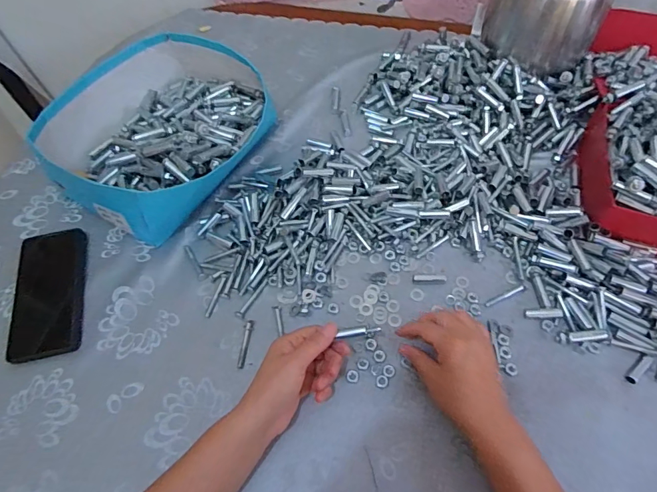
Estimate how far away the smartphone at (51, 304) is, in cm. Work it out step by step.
Opposite edges: (51, 232), (43, 358)
True size parallel to the image plane ≈ 15.5 cm
Size in the image = sqrt((51 - 43)^2 + (358 - 232)^2) = 126 px
Focal length ≈ 420 px
Depth = focal length * true size / size in the image = 420 * 15.5 / 126 = 51.7 cm
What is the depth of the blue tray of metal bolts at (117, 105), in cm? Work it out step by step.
Opposite edges: (78, 203), (233, 48)
True size parallel to the image plane ≈ 31.5 cm
Size in the image = sqrt((233 - 78)^2 + (203 - 48)^2) = 219 px
Depth = focal length * true size / size in the image = 420 * 31.5 / 219 = 60.4 cm
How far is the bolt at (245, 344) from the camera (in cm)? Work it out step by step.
Opposite edges: (250, 319), (238, 369)
True size parallel to the image plane ≈ 5.8 cm
Size in the image = sqrt((250 - 238)^2 + (369 - 319)^2) = 51 px
Depth = focal length * true size / size in the image = 420 * 5.8 / 51 = 47.8 cm
